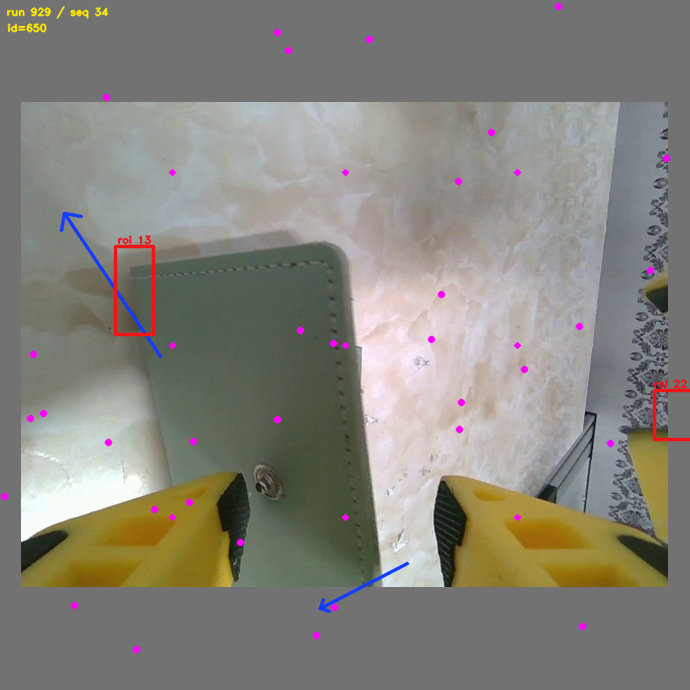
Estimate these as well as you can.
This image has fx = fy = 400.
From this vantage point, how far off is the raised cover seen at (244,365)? 8.8 centimetres
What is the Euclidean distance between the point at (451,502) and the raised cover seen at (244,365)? 5.2 centimetres
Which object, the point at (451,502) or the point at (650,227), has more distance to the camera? the point at (650,227)
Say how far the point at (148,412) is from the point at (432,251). 17.3 centimetres
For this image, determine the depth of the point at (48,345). 10.5 centimetres
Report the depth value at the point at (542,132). 32.2 centimetres
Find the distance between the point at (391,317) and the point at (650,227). 52.2 centimetres
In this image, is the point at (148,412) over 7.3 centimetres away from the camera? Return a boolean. true
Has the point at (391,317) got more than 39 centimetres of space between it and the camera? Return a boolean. false
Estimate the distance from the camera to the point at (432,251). 23.0 centimetres
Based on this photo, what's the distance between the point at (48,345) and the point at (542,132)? 37.2 centimetres
